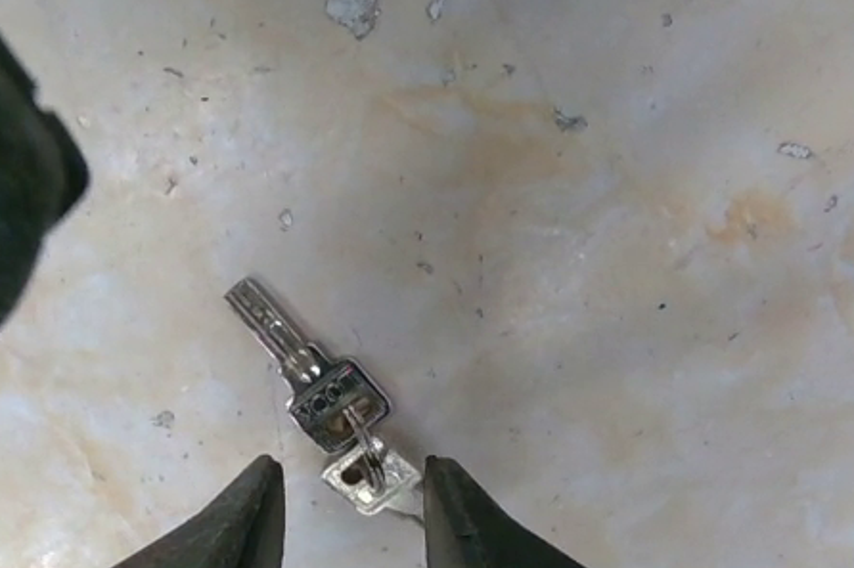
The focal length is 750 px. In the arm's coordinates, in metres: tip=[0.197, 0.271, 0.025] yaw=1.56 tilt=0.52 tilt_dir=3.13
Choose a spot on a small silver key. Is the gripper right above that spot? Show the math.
Small silver key: pixel (336, 396)
Going straight down, the gripper lands at: (359, 440)
Offset right in the picture: about -0.004 m
Offset up in the picture: about 0.010 m
Picture right, in the arm's axes = (cos(yaw), sin(yaw)) = (cos(1.56), sin(1.56)) = (0.011, 1.000)
Picture up, in the arm's axes = (-sin(yaw), cos(yaw)) = (-1.000, 0.011)
Move = offset right * picture right + offset up * picture up = -0.004 * (0.011, 1.000) + 0.010 * (-1.000, 0.011) = (-0.010, -0.004) m
Target = tip + move = (0.197, 0.271) + (-0.010, -0.004) = (0.187, 0.267) m
Distance to move = sqrt((-0.010)^2 + (-0.004)^2) = 0.011 m
Lined up (within 0.02 m)? 0.011 < 0.02, so yes
